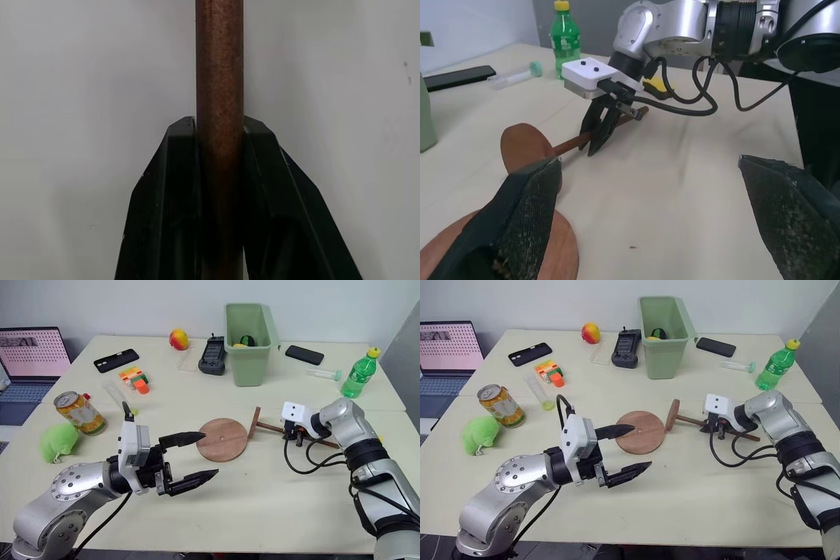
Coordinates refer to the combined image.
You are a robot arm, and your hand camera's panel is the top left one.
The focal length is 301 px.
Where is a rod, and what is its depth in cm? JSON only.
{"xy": [219, 29], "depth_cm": 7.1}
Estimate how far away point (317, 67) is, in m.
0.126
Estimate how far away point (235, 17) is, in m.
0.072
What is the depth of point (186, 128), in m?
0.076
